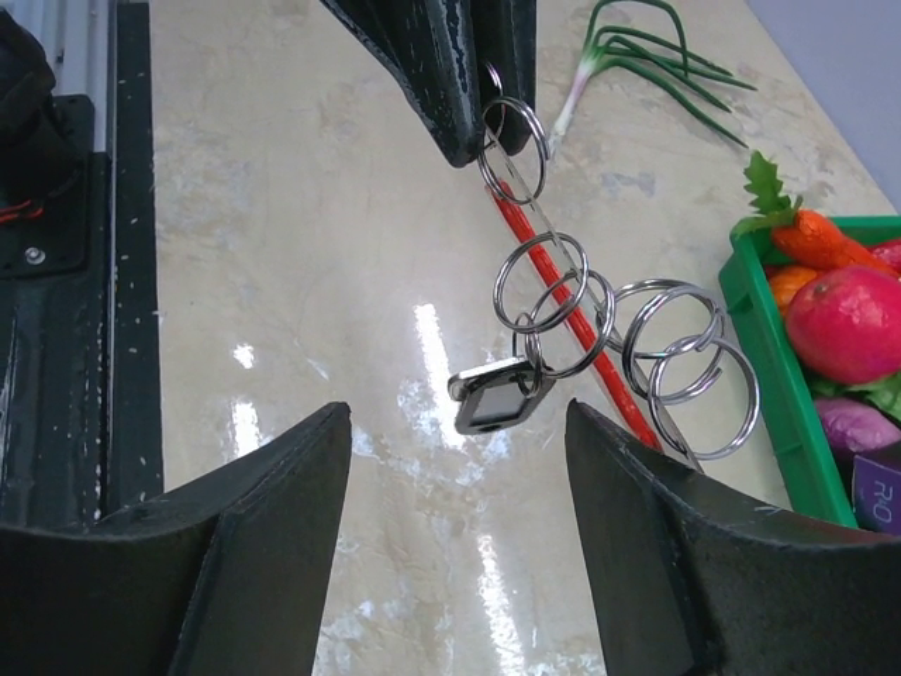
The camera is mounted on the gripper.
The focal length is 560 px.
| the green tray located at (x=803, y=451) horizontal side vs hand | right |
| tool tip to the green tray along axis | 11 centimetres |
